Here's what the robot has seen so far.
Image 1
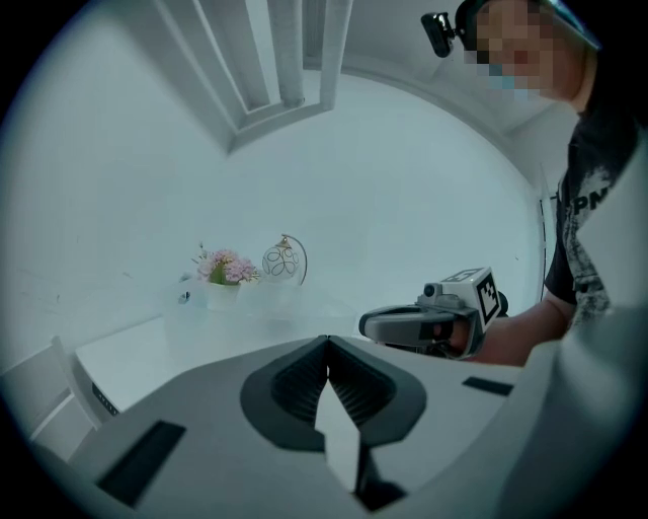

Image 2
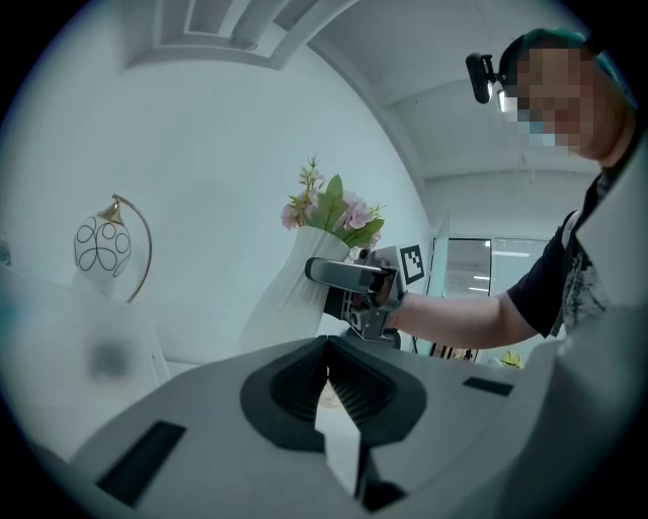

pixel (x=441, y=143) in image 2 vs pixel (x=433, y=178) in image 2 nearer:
pixel (x=441, y=143) in image 2
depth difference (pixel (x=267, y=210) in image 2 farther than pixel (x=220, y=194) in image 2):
0.11 m
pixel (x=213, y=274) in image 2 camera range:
0.38 m
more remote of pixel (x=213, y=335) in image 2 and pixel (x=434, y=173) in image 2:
pixel (x=434, y=173) in image 2
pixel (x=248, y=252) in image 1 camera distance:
0.66 m
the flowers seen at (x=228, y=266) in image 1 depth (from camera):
0.28 m
